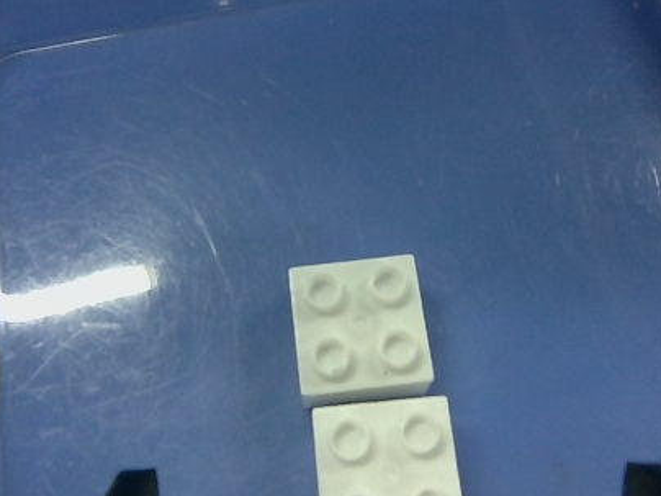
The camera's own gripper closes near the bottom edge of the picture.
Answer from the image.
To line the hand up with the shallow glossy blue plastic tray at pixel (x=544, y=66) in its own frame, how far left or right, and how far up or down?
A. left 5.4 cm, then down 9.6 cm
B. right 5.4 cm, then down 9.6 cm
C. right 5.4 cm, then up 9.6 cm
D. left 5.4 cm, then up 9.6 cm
C
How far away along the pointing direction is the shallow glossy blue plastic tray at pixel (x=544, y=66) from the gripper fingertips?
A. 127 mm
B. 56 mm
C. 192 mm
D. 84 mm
D
